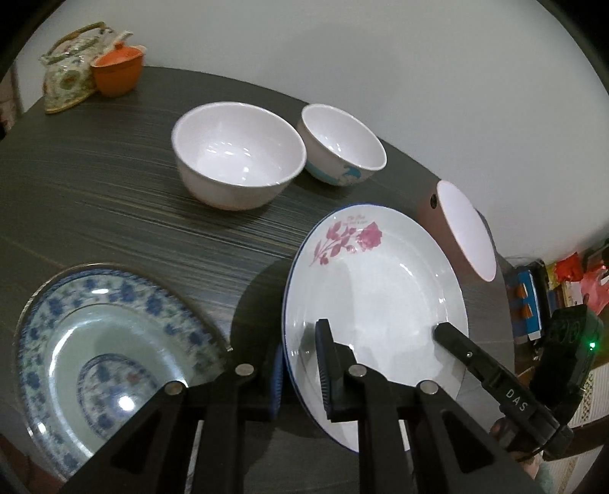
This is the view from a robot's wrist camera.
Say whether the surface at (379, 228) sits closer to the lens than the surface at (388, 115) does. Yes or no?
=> Yes
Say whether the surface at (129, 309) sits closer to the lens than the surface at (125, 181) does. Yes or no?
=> Yes
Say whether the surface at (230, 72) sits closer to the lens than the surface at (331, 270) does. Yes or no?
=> No
